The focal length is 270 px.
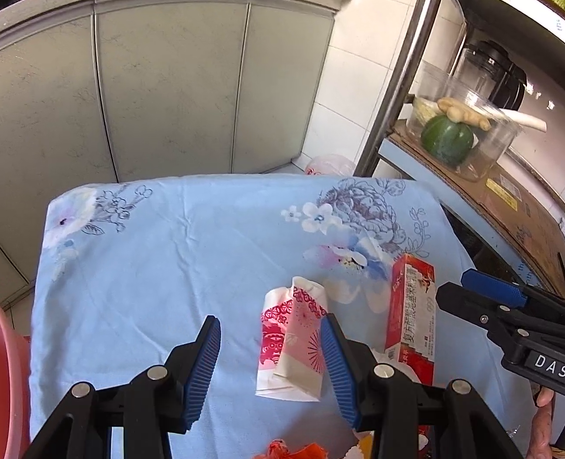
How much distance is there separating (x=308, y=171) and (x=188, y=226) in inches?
30.42

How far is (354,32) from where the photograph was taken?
28.59 inches

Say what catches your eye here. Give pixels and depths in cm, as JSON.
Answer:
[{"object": "pink tissue pack", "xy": [294, 342], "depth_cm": 16.5}]

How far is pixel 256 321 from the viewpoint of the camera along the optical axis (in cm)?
21.0

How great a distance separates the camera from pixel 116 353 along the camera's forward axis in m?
0.162

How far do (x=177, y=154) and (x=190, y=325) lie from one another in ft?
2.149

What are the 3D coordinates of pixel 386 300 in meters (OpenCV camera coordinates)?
(0.105, 0.069, 0.248)

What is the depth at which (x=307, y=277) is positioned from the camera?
24.9 cm

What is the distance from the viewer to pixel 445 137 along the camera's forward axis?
0.380 m

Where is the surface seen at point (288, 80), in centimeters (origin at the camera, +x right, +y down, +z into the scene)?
(2.4, -51.9, 83.0)

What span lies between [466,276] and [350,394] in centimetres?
16.9

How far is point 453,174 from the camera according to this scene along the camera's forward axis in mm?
398

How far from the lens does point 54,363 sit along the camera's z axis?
134 millimetres

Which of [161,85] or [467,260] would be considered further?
[161,85]

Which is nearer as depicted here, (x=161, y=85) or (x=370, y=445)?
(x=370, y=445)

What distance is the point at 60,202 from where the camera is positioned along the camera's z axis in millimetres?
236

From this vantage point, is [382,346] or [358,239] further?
[358,239]

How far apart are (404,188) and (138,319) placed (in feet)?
1.212
